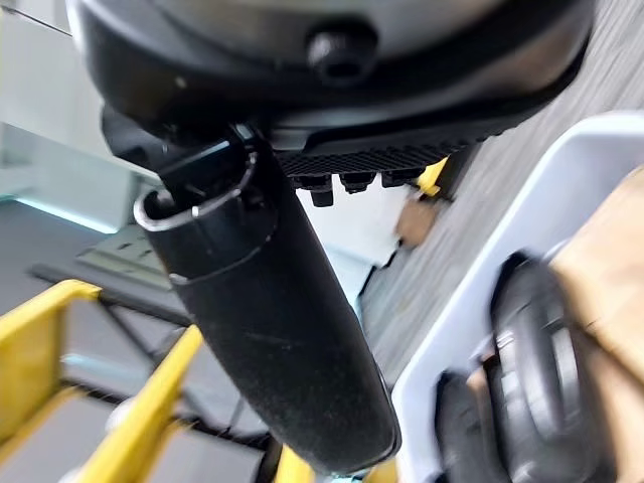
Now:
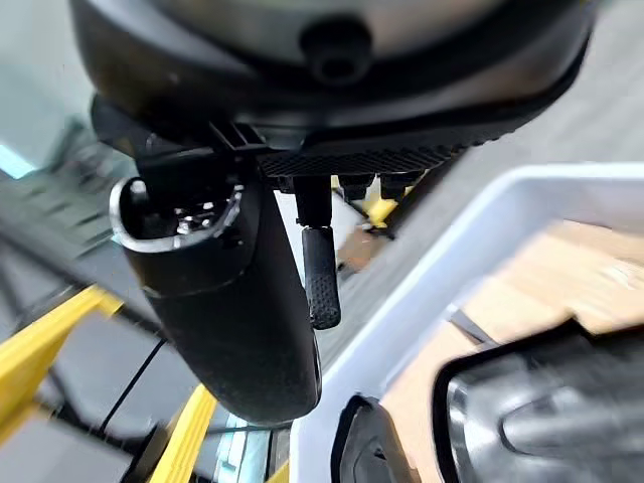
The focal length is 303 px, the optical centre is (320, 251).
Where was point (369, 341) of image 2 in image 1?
[448, 323]
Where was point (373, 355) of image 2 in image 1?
[455, 335]
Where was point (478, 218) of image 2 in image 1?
[539, 188]
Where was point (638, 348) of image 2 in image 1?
out of view
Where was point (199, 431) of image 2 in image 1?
hidden
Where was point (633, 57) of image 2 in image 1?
out of view
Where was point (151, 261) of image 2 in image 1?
on the gripper
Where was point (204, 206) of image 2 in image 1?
moved
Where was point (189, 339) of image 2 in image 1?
on the gripper
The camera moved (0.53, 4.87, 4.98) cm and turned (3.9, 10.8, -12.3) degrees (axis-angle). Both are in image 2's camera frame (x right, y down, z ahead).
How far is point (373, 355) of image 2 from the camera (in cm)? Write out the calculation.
In image 1: (455, 335)
Lens distortion: small
Without the rotation = (455, 335) rotated by (-3.9, -10.8, 12.3) degrees = (372, 372)
Shift in y = 372 - 355 = 17 px
Pixels from centre = 372 - 251 = 121 px
Depth = (focal length * move down - pixels from centre * move ahead) / shift = (303 * 4.87 - 121 * 4.98) / 17 = (1475.61 - 602.58) / 17 = 873.03 / 17 = 51.4 cm
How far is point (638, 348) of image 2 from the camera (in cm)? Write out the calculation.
In image 1: out of view, so can't triangulate
Depth by eye ~ 24.1 cm
